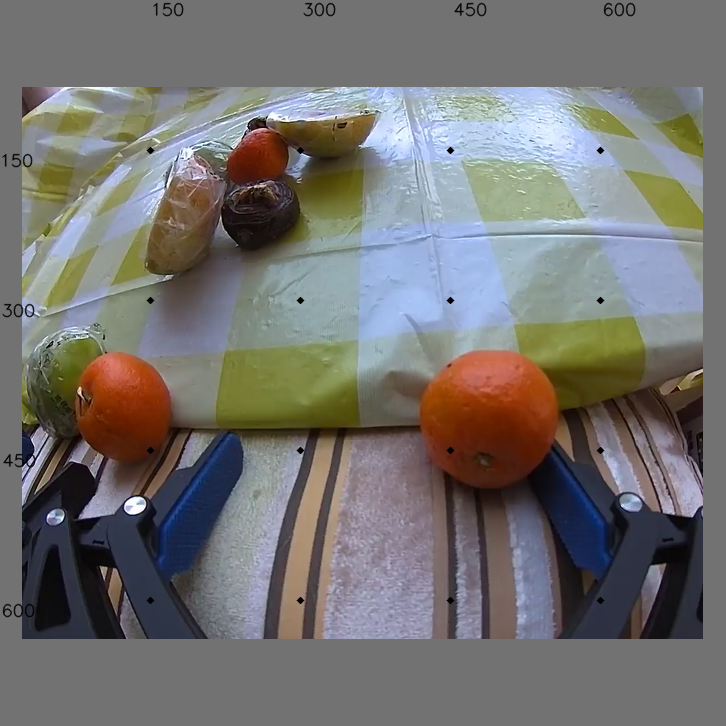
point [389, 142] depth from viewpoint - 17.9 cm
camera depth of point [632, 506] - 5.7 cm
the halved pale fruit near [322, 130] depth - 14.3 cm
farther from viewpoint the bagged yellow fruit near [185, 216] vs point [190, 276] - Point [190, 276]
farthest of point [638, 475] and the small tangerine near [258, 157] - The small tangerine near [258, 157]
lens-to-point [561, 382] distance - 10.5 cm
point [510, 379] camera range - 8.0 cm
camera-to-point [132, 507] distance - 6.7 cm
